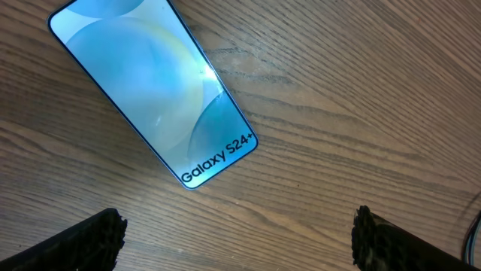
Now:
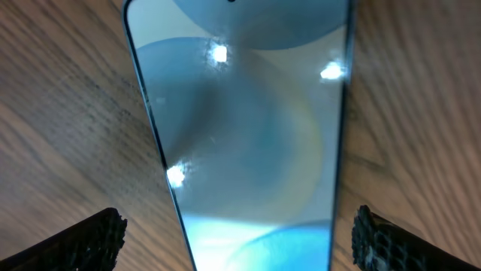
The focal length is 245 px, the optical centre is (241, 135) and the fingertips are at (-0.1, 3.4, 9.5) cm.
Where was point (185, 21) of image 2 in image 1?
[80, 17]
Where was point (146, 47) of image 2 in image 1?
[70, 40]
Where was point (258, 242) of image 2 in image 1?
[196, 129]
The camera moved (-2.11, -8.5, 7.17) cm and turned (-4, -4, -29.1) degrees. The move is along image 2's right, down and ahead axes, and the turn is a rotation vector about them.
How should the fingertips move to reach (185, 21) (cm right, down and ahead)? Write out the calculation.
Same point in image 1: (80, 17)
Lens distortion: small
Corrected for the turn = (80, 17) rotated by (4, 4, 29.1) degrees = (177, -61)
Parallax in y = -61 - 21 = -82 px
Pixels from centre = -61 - 135 = -196 px
Depth = (focal length * move down - pixels from centre * move ahead) / parallax = (245 * (-8.5) - (-196) * 7.17) / (-82) = (-2082.5 - (-1405.32)) / (-82) = -677.18 / (-82) = 8.3 cm
Right of the camera = (x - centre x) * depth / focal length = (185 - 241) * 8.3 / 245 = -1.9 cm
Down from the camera = (y - centre y) * depth / focal length = (21 - 135) * 8.3 / 245 = -3.9 cm
Offset = (right, down, depth) - fingertips = (-1.9, -3.9, 8.3) - (-0.1, 3.4, 9.5) = (-1.8, -7.3, -1.2) cm
If I closed now, would that point be between the fingertips? no
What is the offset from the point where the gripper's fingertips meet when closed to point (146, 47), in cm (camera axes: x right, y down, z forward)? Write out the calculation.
Same point in image 1: (70, 40)
Lens distortion: small
Corrected for the turn = (70, 40) rotated by (4, 4, 29.1) degrees = (158, -44)
Parallax in y = -44 - 47 = -91 px
Pixels from centre = -44 - 135 = -179 px
Depth = (focal length * move down - pixels from centre * move ahead) / parallax = (245 * (-8.5) - (-179) * 7.17) / (-91) = (-2082.5 - (-1283.43)) / (-91) = -799.07 / (-91) = 8.8 cm
Right of the camera = (x - centre x) * depth / focal length = (146 - 241) * 8.8 / 245 = -3.4 cm
Down from the camera = (y - centre y) * depth / focal length = (47 - 135) * 8.8 / 245 = -3.2 cm
Offset = (right, down, depth) - fingertips = (-3.4, -3.2, 8.8) - (-0.1, 3.4, 9.5) = (-3.3, -6.6, -0.7) cm
If I closed now, would that point be between the fingertips? no
